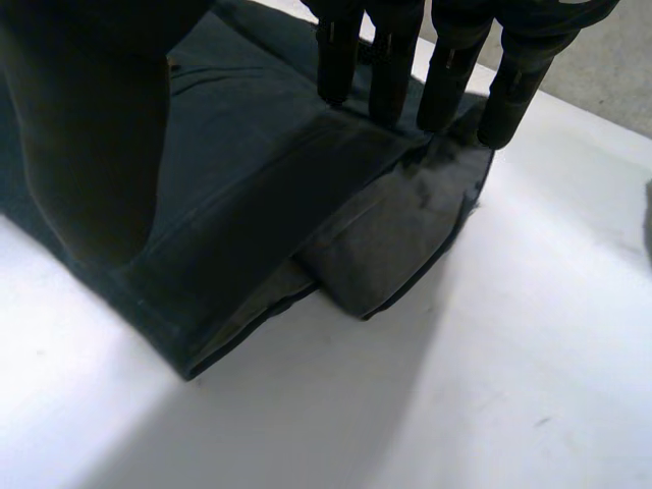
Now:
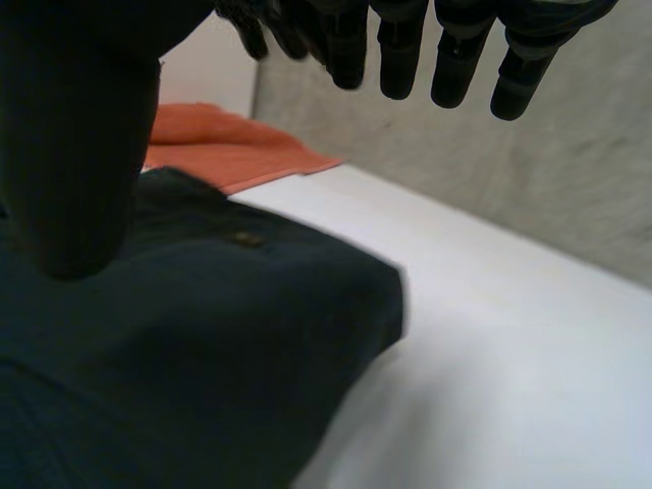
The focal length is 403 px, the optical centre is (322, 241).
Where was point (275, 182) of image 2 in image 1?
out of view
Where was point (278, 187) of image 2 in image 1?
out of view
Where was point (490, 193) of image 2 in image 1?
out of view
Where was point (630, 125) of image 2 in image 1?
out of view
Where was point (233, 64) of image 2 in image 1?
out of view
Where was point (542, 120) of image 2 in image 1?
out of view
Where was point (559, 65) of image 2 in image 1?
out of view
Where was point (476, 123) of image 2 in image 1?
out of view
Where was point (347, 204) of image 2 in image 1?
out of view
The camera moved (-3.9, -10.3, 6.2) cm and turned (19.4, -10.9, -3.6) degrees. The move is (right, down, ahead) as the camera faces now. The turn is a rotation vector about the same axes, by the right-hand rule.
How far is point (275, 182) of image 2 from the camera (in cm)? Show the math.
Same point in image 1: out of view, so can't triangulate
Estimated depth ≈ 60.9 cm
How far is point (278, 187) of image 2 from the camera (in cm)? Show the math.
Same point in image 1: out of view, so can't triangulate
Estimated depth ≈ 58.8 cm
